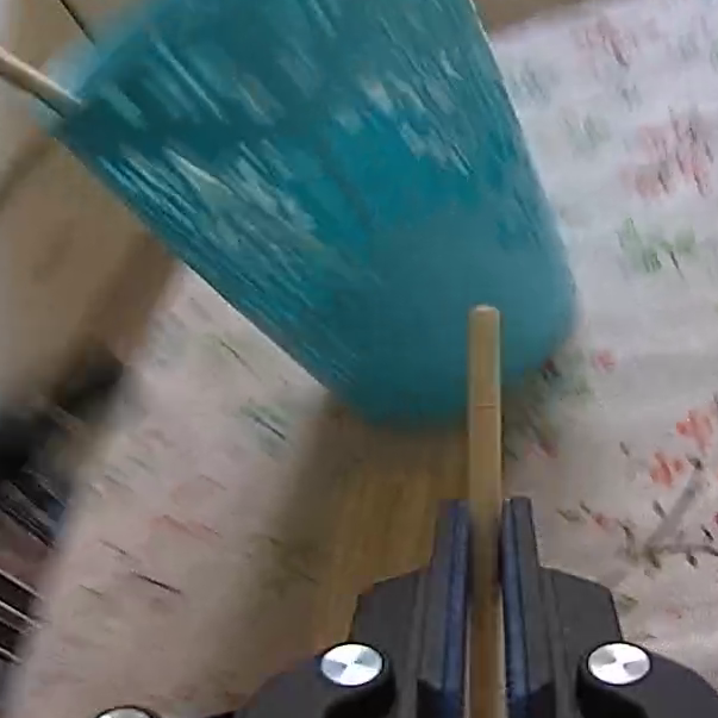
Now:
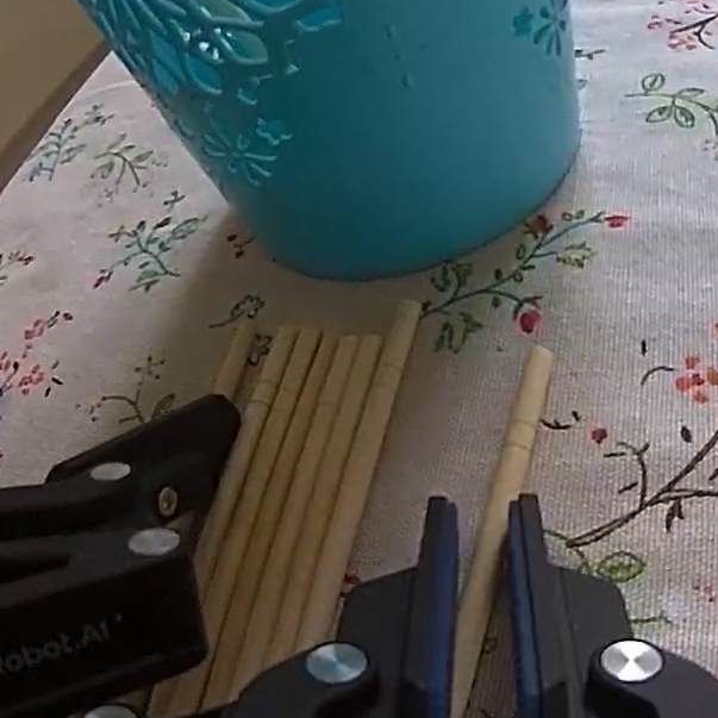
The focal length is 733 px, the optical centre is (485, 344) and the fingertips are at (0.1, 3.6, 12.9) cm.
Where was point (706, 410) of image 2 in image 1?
[671, 489]
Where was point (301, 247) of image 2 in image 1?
[382, 418]
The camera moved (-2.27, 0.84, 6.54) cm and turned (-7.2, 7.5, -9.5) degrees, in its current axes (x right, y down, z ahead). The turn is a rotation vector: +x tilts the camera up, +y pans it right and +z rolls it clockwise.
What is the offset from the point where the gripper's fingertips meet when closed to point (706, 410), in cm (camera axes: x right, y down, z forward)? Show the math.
In image 1: (671, 489)
Lens distortion: small
Without the rotation = (671, 489) rotated by (7.2, -7.5, 9.5) degrees = (552, 413)
Parallax in x = 552 - 706 = -154 px
Pixels from centre = 552 - 485 = 67 px
Depth = (focal length * move right - pixels from centre * move ahead) / parallax = (733 * (-2.27) - 67 * 6.54) / (-154) = (-1663.91 - 438.18) / (-154) = -2102.09 / (-154) = 13.6 cm
Right of the camera = (x - centre x) * depth / focal length = (706 - 485) * 13.6 / 733 = 4.1 cm
Down from the camera = (y - centre y) * depth / focal length = (410 - 344) * 13.6 / 733 = 1.2 cm
Offset = (right, down, depth) - fingertips = (4.1, 1.2, 13.6) - (0.1, 3.6, 12.9) = (4.0, -2.4, 0.7) cm
Between the fingers? no
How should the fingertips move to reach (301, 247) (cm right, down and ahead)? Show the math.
In image 1: (382, 418)
Lens distortion: small
Without the rotation = (382, 418) rotated by (7.2, -7.5, 9.5) degrees = (279, 300)
Parallax in y = 300 - 247 = 53 px
Pixels from centre = 300 - 344 = -44 px
Depth = (focal length * move down - pixels from centre * move ahead) / parallax = (733 * 0.84 - (-44) * 6.54) / 53 = (615.72 - (-287.76)) / 53 = 903.48 / 53 = 17.0 cm
Right of the camera = (x - centre x) * depth / focal length = (301 - 485) * 17.0 / 733 = -4.3 cm
Down from the camera = (y - centre y) * depth / focal length = (247 - 344) * 17.0 / 733 = -2.2 cm
Offset = (right, down, depth) - fingertips = (-4.3, -2.2, 17.0) - (0.1, 3.6, 12.9) = (-4.4, -5.8, 4.1) cm
Between the fingers? no
